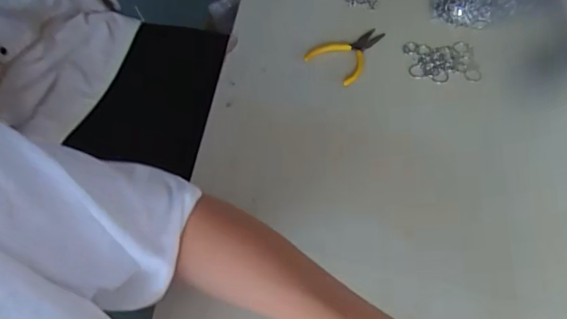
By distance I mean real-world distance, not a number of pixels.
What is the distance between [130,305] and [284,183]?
0.26 meters

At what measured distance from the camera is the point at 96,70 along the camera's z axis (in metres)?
1.05

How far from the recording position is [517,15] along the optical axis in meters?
0.60

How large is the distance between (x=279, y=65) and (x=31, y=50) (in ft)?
2.04

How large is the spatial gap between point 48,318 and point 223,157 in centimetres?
35.6

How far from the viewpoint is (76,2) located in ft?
3.74

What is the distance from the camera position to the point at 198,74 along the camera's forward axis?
0.97 meters

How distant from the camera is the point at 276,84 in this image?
0.59 m

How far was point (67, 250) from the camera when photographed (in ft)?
0.90

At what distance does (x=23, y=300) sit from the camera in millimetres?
246

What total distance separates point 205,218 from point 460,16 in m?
0.48

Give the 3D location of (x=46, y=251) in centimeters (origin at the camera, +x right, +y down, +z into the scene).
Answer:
(-12.4, 5.0, 26.3)

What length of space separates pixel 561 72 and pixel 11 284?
0.61 metres

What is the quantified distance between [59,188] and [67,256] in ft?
0.13

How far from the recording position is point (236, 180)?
0.59 meters

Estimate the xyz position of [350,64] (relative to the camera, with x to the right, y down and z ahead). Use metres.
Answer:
(0.090, -0.123, 0.582)

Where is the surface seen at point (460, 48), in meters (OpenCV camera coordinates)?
(0.247, -0.154, 0.598)

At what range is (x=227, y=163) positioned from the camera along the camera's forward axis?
597 mm
